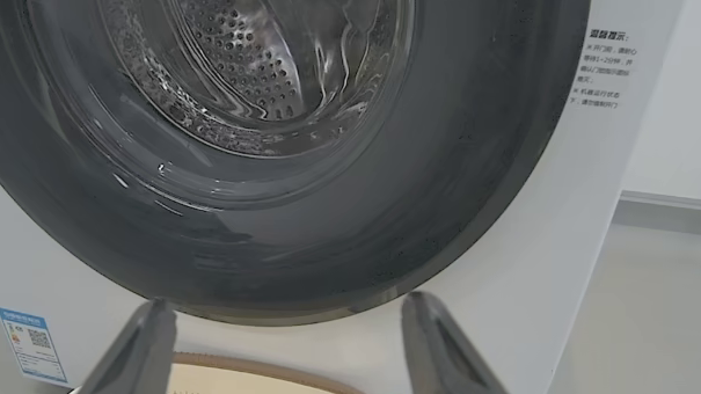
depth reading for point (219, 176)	20 inches
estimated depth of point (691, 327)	35 inches
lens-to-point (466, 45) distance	14 inches
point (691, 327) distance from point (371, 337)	25 inches
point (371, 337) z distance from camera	20 inches
